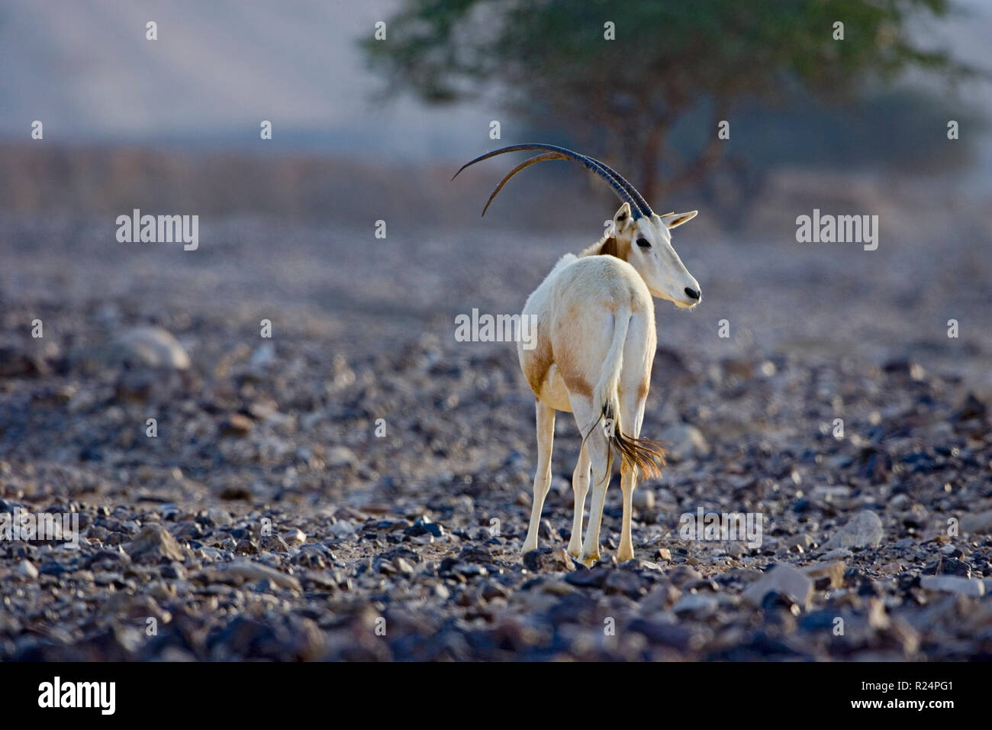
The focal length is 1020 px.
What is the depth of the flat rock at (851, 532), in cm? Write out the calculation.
Edge pixels: (822, 546), (880, 541)
Real size ≈ 36.8 cm
Size in pixels = √((880 - 822)² + (546 - 541)²) = 58 px
Distance = focal length · real size / size in pixels = 1020 · 36.8 / 58 = 647.2 cm
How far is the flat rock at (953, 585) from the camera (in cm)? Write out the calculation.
Edge pixels: (919, 582), (987, 590)
Real size ≈ 31.7 cm
Size in pixels = √((987 - 919)² + (590 - 582)²) = 68 px
Distance = focal length · real size / size in pixels = 1020 · 31.7 / 68 = 475.5 cm
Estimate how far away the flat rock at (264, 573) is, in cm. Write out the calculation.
Edge pixels: (227, 567), (300, 584)
Real size ≈ 37.1 cm
Size in pixels = √((300 - 227)² + (584 - 567)²) = 75 px
Distance = focal length · real size / size in pixels = 1020 · 37.1 / 75 = 504.6 cm
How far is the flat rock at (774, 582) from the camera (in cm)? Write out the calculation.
Edge pixels: (744, 590), (813, 591)
Real size ≈ 31.1 cm
Size in pixels = √((813 - 744)² + (591 - 590)²) = 69 px
Distance = focal length · real size / size in pixels = 1020 · 31.1 / 69 = 459.7 cm
